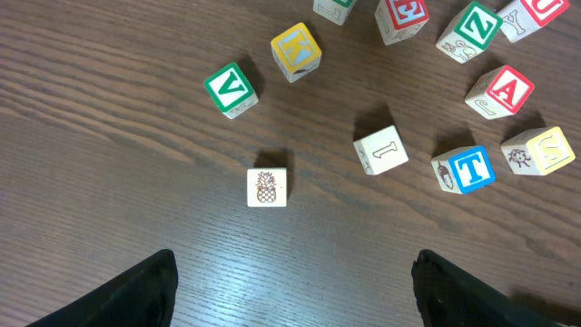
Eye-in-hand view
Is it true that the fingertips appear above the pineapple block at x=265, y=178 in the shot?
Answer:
no
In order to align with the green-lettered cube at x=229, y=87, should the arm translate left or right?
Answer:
left
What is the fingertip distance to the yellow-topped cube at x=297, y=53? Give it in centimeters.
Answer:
roughly 17.9 cm
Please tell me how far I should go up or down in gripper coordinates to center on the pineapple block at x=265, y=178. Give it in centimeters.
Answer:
down 3.8 cm
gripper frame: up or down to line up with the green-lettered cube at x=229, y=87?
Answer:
up
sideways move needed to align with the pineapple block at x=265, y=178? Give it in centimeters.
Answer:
left 2.0 cm
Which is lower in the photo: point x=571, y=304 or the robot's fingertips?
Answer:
point x=571, y=304
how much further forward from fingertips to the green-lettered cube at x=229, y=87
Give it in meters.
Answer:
roughly 0.160 m
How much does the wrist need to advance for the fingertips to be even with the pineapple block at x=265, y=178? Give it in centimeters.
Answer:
roughly 12.9 cm
